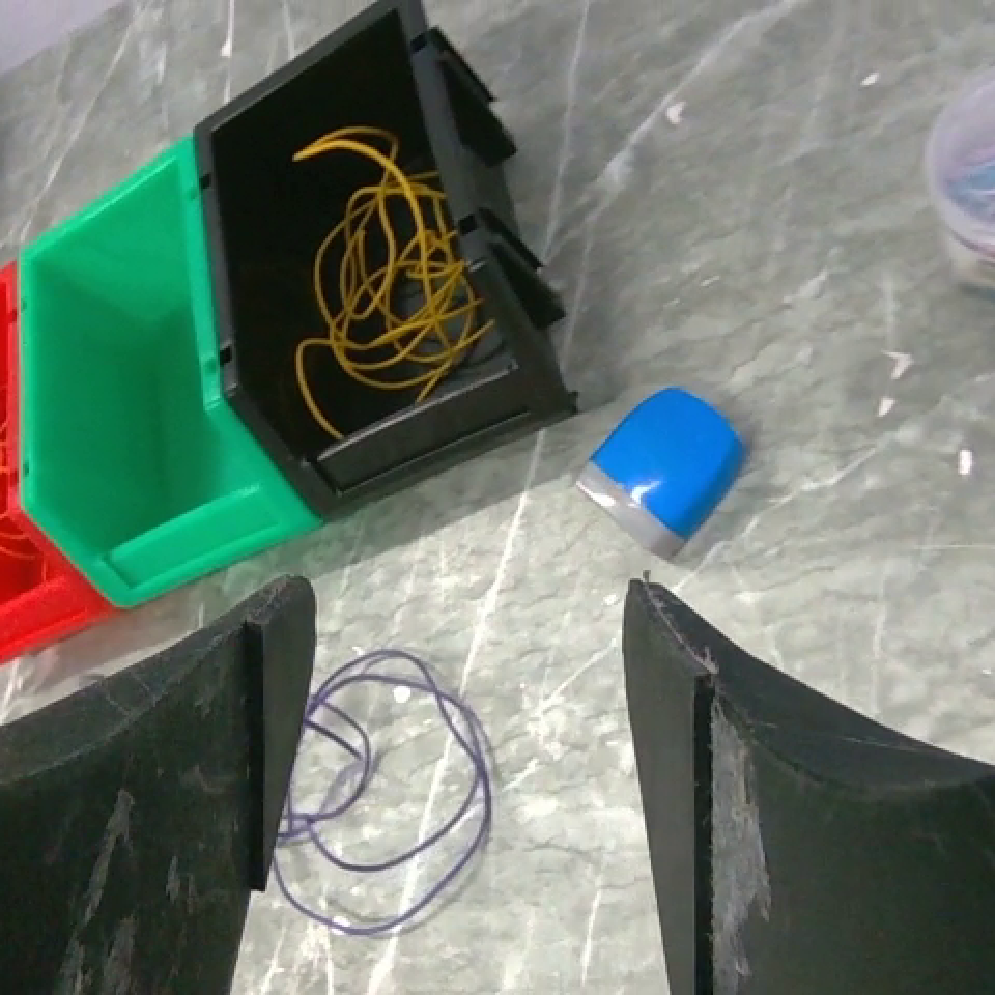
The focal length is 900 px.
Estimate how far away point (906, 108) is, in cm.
32.8
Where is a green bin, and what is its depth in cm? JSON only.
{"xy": [158, 496], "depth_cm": 45.3}
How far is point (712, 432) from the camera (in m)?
0.31
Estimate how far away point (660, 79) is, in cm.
38.3
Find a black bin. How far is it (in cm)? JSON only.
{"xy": [384, 77], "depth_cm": 38.6}
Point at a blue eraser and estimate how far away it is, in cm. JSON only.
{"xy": [658, 475], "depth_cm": 31.7}
